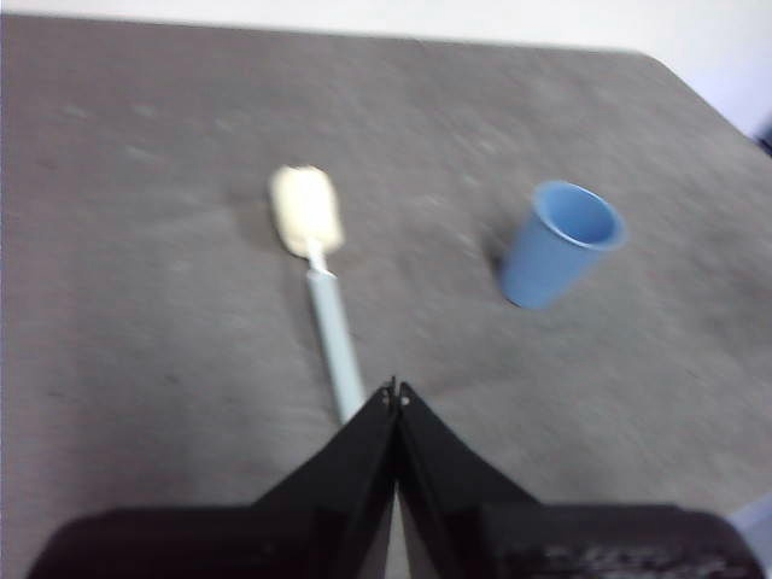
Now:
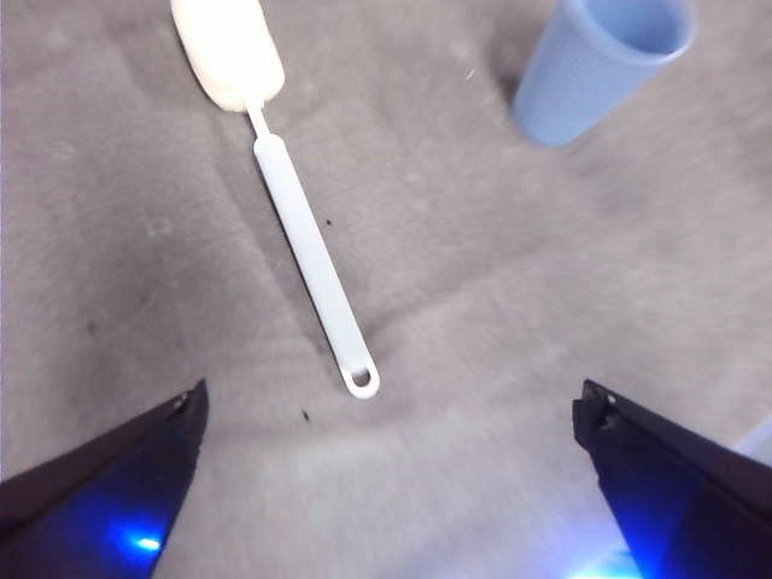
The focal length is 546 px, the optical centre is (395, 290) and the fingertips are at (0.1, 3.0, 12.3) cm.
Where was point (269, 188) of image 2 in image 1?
[316, 307]
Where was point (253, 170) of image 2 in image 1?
[306, 295]
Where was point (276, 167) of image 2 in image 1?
[326, 291]
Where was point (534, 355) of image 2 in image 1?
[499, 451]
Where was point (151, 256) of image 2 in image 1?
[223, 339]
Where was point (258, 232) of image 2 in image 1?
[301, 334]
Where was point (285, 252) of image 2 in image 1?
[317, 350]
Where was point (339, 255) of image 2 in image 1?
[360, 358]
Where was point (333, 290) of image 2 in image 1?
[351, 380]
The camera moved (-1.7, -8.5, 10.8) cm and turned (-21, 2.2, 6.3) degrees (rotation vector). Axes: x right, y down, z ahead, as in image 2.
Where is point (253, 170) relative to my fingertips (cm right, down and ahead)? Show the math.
In image 1: (306, 295)
Lens distortion: small
Corrected for the turn = (306, 295) rotated by (21, -2.2, -6.3) degrees = (267, 98)
Shift in y = 98 − 170 = -72 px
Pixels from centre = 98 − 290 = -192 px
Depth = (focal length × move down − pixels from centre × move ahead) / shift = (546 × (-8.5) − (-192) × 10.8) / (-72) = (-4641 − (-2073.6)) / (-72) = -2567.4 / (-72) = 35.7 cm
Right of the camera = (x − centre x) × depth / focal length = (253 − 395) × 35.7 / 546 = -9.3 cm
Down from the camera = (y − centre y) × depth / focal length = (170 − 290) × 35.7 / 546 = -7.8 cm
From the fingertips = (right, down, depth) − fingertips = (-9.3, -7.8, 35.7) − (0.1, 3.0, 12.3) = (-9.4, -10.8, 23.4) cm
Between the fingers? no
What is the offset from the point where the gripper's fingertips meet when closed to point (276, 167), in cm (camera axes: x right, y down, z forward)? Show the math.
In image 1: (326, 291)
Lens distortion: small
Corrected for the turn = (326, 291) rotated by (21, -2.2, -6.3) degrees = (288, 91)
Shift in y = 91 − 167 = -76 px
Pixels from centre = 91 − 290 = -199 px
Depth = (focal length × move down − pixels from centre × move ahead) / shift = (546 × (-8.5) − (-199) × 10.8) / (-76) = (-4641 − (-2149.2)) / (-76) = -2491.8 / (-76) = 32.8 cm
Right of the camera = (x − centre x) × depth / focal length = (276 − 395) × 32.8 / 546 = -7.1 cm
Down from the camera = (y − centre y) × depth / focal length = (167 − 290) × 32.8 / 546 = -7.4 cm
From the fingertips = (right, down, depth) − fingertips = (-7.1, -7.4, 32.8) − (0.1, 3.0, 12.3) = (-7.2, -10.4, 20.5) cm
Between the fingers? no
